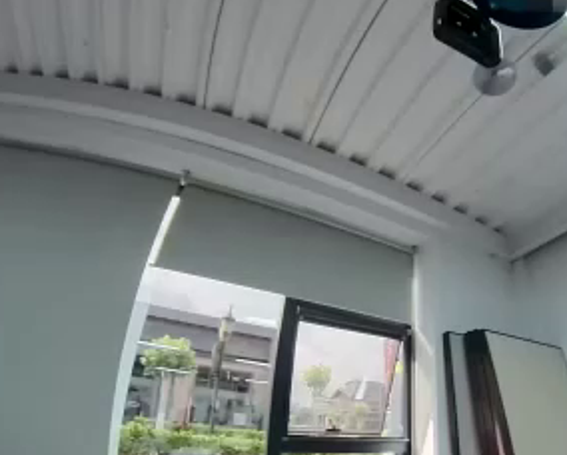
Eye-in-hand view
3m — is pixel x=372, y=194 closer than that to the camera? Yep.
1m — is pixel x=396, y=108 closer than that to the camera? Nope.
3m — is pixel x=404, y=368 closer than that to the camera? Yep.
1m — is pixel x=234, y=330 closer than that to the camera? Nope.
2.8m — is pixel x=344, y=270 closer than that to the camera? Yep.
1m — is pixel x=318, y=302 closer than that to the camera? Nope.
